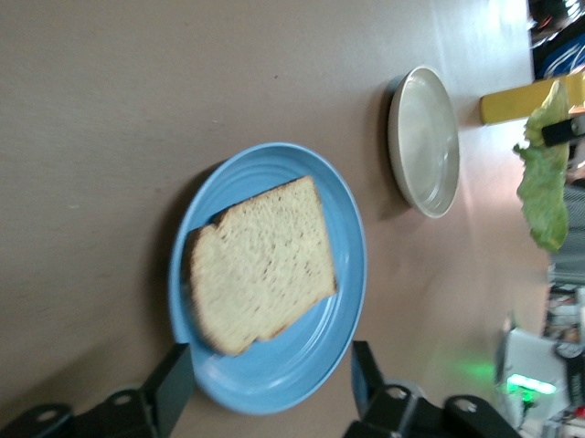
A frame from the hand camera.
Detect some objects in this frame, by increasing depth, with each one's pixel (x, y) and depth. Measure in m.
1. bread slice: [264, 260]; 0.266 m
2. blue plate: [276, 375]; 0.282 m
3. white bowl: [423, 141]; 0.511 m
4. yellow block: [510, 104]; 0.714 m

